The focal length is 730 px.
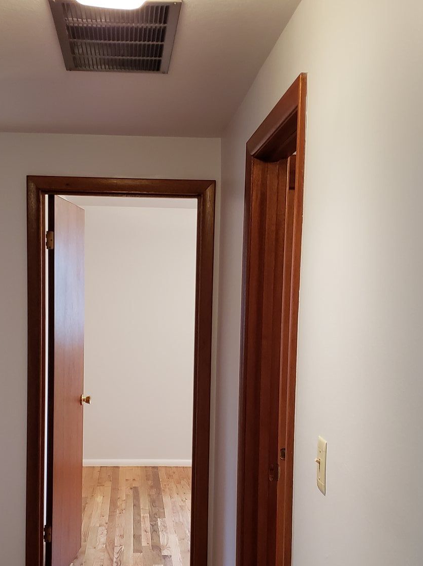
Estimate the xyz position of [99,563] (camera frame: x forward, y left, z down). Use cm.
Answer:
(392, 63, 158)

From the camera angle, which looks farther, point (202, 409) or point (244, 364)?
point (202, 409)

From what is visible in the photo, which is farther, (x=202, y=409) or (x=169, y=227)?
(x=169, y=227)

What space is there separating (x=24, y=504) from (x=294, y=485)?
6.51 ft

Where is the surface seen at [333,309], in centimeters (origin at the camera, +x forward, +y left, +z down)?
(151, -25, 6)

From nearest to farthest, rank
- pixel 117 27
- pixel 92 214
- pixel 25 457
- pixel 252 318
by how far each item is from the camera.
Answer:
pixel 117 27
pixel 252 318
pixel 25 457
pixel 92 214

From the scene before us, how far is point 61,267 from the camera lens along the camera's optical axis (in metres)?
3.72

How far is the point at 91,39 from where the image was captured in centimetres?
214

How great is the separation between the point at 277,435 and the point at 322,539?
3.34ft

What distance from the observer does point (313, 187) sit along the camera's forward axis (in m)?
1.72

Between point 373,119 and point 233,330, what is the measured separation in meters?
1.64

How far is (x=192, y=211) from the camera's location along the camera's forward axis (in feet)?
19.9

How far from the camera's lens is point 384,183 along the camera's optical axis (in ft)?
4.06

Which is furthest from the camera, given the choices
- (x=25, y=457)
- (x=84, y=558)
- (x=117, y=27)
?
(x=84, y=558)

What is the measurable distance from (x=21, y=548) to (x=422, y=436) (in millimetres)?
2803

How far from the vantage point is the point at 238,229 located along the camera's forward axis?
2.84 metres

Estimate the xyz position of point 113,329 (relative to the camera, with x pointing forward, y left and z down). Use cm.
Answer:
(636, 86, 41)

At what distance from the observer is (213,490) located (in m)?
3.41

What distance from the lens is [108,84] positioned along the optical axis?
101 inches

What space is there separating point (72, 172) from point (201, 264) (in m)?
0.73

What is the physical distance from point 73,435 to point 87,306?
2.45 metres

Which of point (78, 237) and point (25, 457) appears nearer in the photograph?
point (25, 457)

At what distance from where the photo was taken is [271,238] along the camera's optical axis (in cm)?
254
